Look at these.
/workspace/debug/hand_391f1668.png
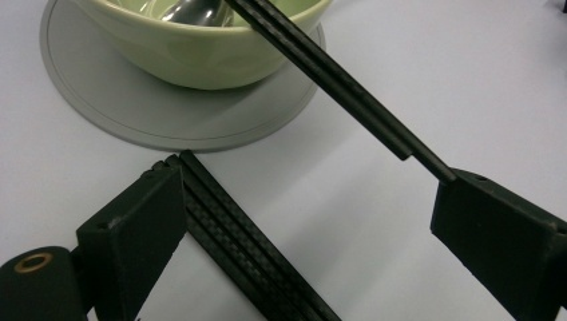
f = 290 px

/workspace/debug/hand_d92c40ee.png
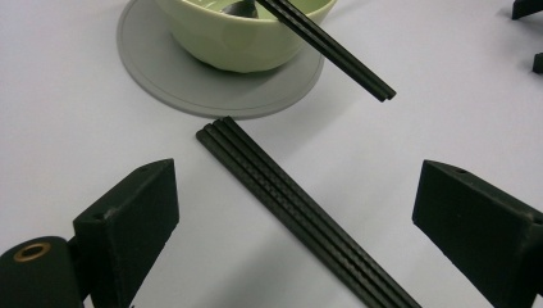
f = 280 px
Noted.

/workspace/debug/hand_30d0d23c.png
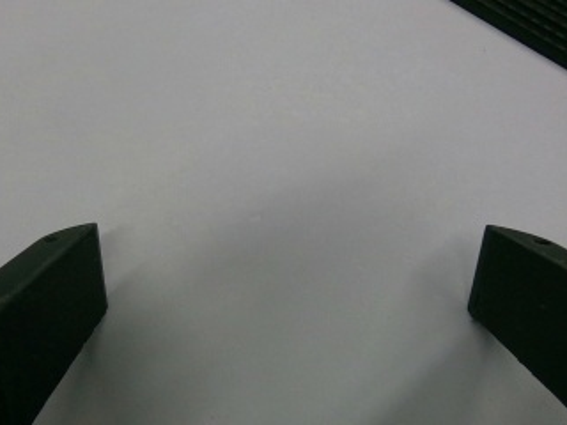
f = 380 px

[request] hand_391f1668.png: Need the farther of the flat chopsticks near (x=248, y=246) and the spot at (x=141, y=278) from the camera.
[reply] The flat chopsticks near (x=248, y=246)
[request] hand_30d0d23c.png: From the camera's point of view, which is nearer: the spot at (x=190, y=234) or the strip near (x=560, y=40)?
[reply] The spot at (x=190, y=234)
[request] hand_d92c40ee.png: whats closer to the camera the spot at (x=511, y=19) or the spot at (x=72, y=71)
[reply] The spot at (x=72, y=71)
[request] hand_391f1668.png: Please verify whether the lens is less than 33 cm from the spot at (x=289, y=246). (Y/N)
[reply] Y
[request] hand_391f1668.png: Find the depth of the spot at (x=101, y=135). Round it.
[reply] 14 cm
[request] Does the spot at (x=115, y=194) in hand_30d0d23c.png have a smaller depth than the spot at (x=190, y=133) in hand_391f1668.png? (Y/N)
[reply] Y
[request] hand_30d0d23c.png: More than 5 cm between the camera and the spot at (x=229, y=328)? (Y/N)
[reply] Y
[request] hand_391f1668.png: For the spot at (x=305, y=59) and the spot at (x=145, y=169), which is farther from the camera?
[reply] The spot at (x=145, y=169)
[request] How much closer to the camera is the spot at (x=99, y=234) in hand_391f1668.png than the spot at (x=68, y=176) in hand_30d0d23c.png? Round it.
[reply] 5 cm
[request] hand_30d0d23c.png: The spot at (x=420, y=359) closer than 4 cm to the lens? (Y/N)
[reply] N
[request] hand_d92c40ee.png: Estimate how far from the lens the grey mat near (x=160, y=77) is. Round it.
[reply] 19 cm
